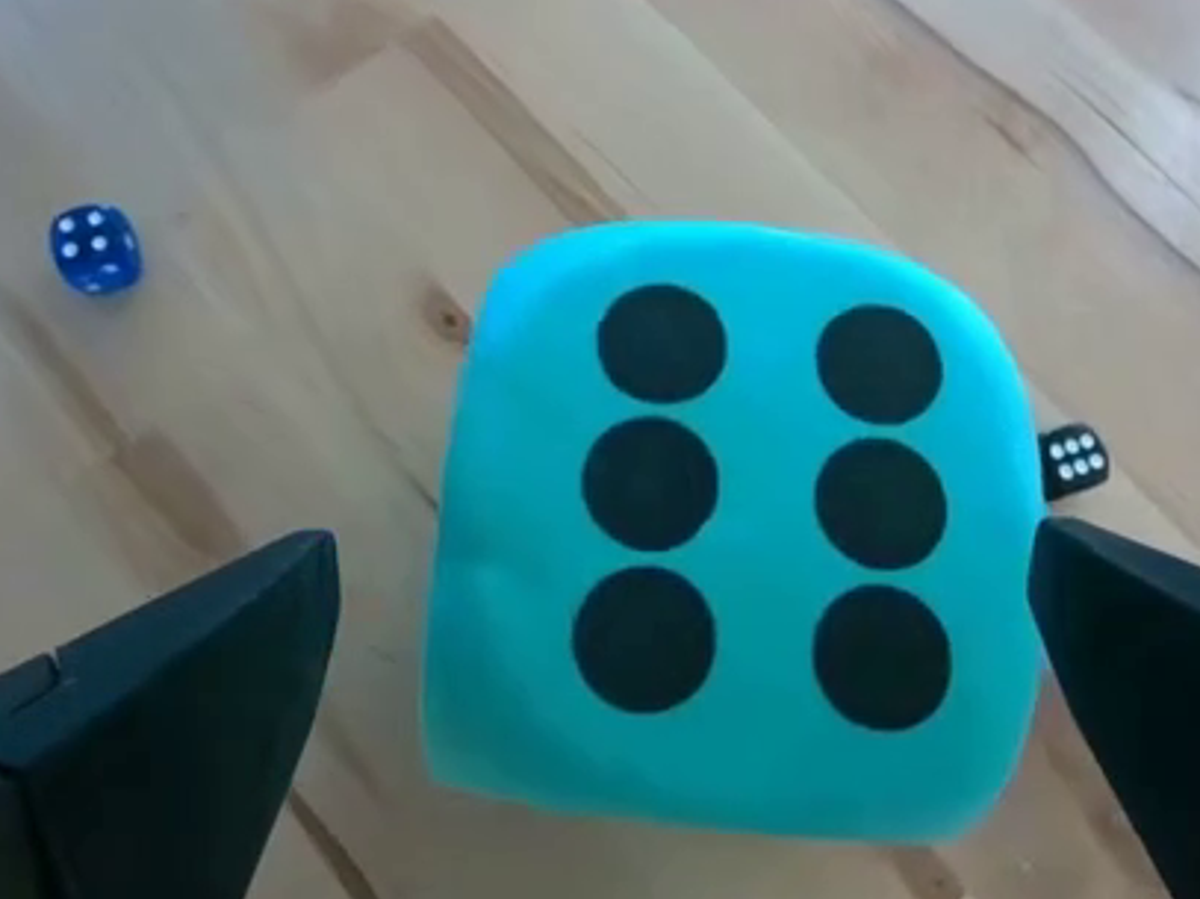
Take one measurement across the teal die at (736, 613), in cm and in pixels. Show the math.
True size ≈ 7.7 cm
Edges: (714, 826), (778, 231)
Size in pixels = √((778 - 714)² + (826 - 231)²) = 598 px
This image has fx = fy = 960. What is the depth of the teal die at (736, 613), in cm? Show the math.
Distance from the camera = focal length × true size / size in pixels = 960 × 7.7 / 598 = 12.4 cm
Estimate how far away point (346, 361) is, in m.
0.207
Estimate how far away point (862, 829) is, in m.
0.111
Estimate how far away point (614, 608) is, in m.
0.115
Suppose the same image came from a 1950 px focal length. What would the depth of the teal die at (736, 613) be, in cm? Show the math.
Distance from the camera = focal length × true size / size in pixels = 1950 × 7.7 / 598 = 25.1 cm
